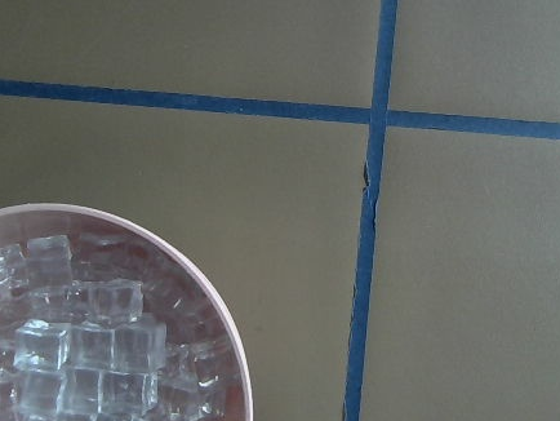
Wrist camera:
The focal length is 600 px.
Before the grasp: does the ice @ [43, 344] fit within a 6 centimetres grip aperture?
yes
